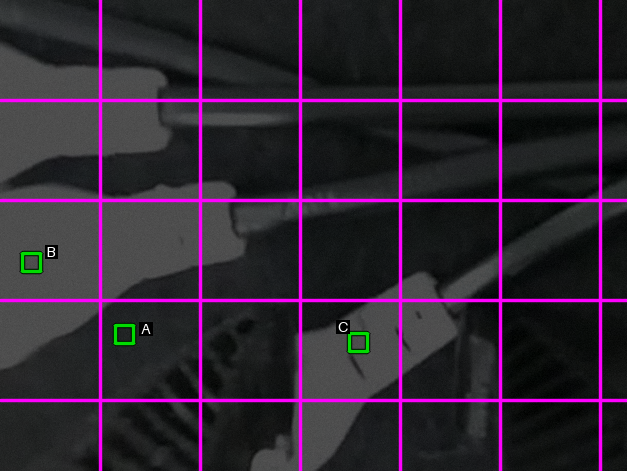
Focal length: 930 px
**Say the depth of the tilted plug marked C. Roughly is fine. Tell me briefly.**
0.12m, roughly.

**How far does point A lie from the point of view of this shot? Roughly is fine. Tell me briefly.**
Depth: 0.13m.

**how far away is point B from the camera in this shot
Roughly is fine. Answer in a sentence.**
I'd estimate 0.12m.

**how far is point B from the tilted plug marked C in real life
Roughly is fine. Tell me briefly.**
~0.04m

